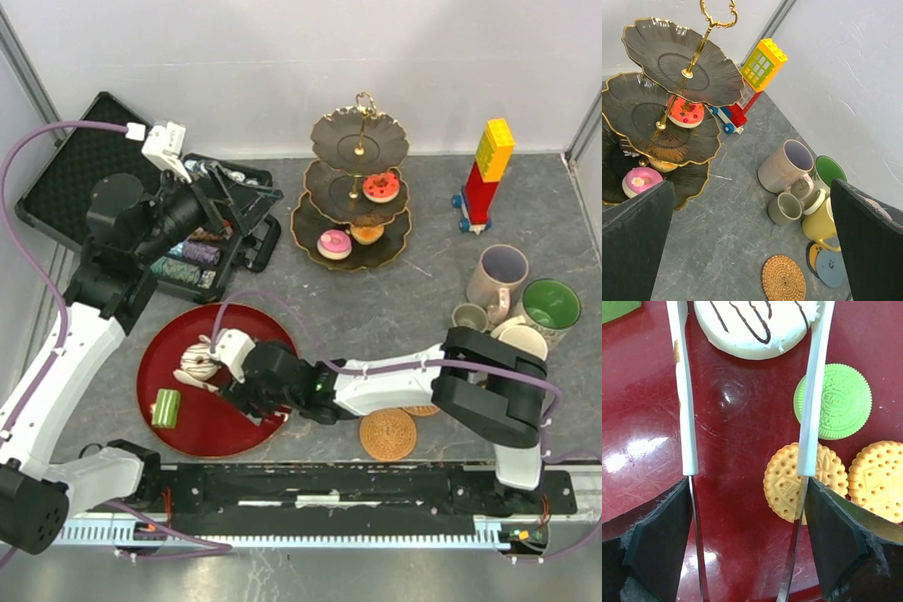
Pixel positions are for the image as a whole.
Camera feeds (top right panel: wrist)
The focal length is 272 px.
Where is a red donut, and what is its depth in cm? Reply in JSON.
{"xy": [686, 112], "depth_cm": 46.6}
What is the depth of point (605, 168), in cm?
46.9
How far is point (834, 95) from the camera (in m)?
0.820
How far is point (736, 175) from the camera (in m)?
0.644
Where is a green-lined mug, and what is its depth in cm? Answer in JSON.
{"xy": [830, 171], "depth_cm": 68.8}
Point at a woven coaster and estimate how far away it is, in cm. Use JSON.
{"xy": [783, 277], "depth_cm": 55.0}
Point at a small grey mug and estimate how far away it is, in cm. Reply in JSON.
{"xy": [784, 209], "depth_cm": 62.7}
